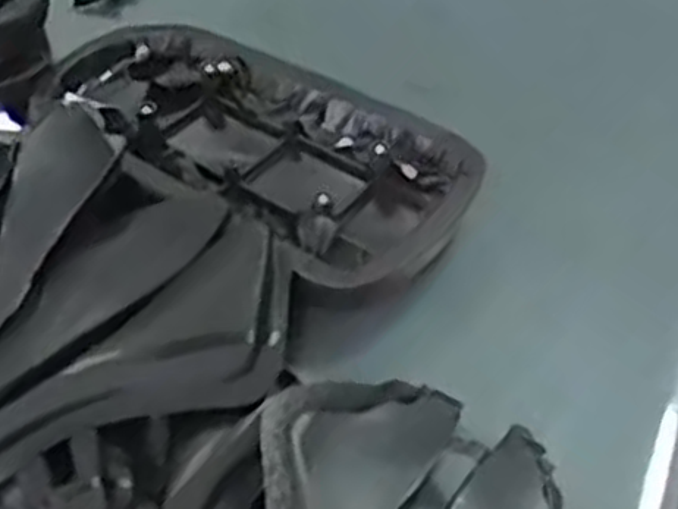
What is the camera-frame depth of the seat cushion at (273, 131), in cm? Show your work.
Edge pixels: (70, 53), (445, 242)
Physical size across the line of sight ≈ 25.5 cm
Size in the image = √((445 - 70)² + (242 - 53)²) = 420 px
Focal length ≈ 1050 px
Depth = focal length · physical size / size in the image = 1050 · 25.5 / 420 = 63.8 cm
